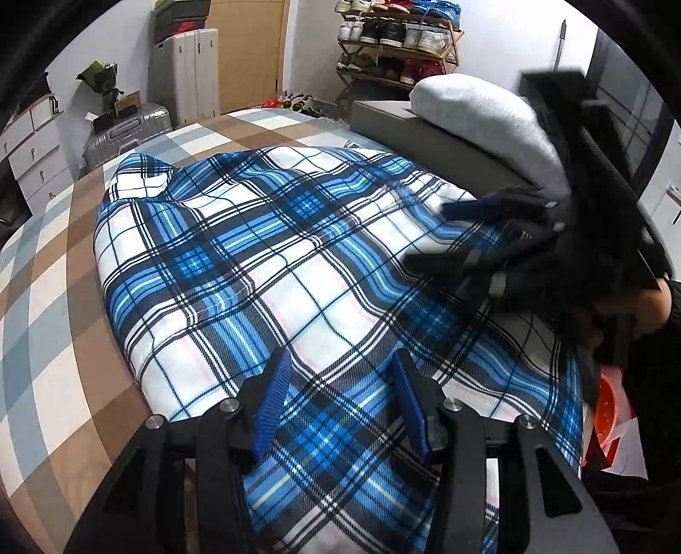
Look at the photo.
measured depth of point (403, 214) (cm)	17.6
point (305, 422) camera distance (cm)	9.4
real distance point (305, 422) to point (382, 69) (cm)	145.4
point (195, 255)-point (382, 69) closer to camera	point (195, 255)
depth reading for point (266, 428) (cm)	7.5
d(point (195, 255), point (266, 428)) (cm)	9.6
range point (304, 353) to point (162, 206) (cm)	12.9
